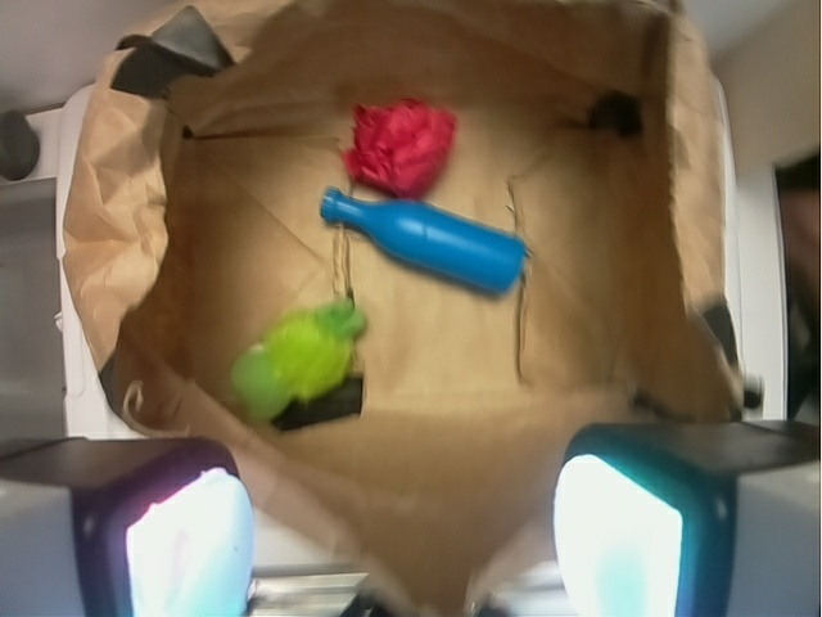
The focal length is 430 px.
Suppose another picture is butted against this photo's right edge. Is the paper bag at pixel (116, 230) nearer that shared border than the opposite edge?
no
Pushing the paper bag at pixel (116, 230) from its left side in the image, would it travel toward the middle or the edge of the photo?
the middle
